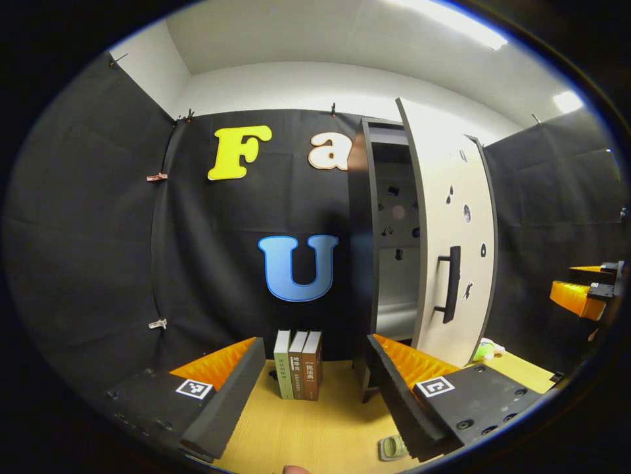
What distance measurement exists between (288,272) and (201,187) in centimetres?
56.0

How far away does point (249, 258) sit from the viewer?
0.816 metres

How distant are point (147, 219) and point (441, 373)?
0.960 m

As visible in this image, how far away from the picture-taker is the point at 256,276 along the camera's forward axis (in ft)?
2.675

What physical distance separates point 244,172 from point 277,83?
2.398ft

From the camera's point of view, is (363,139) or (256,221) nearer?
(363,139)

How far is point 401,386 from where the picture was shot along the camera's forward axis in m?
0.071

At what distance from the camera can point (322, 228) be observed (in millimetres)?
856

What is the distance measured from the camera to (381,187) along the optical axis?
0.762m

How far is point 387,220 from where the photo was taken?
757mm

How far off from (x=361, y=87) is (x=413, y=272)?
1243mm

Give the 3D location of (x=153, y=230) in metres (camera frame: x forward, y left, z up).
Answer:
(0.683, 0.673, 0.036)

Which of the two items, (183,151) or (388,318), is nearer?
(388,318)

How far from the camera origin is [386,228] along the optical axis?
75.5 centimetres

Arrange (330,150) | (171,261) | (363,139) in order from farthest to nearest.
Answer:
(330,150), (171,261), (363,139)

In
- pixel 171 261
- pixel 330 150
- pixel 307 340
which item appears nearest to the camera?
pixel 307 340

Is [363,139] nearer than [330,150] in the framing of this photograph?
Yes

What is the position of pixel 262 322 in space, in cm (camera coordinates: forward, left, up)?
(80.2, 22.4, -40.9)

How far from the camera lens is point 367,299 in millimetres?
483

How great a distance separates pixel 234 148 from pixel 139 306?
845mm

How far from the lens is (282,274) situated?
0.826 metres

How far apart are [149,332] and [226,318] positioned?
13.86 inches

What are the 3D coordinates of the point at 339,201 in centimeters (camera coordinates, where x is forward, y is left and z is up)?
(86.8, -10.1, 16.8)
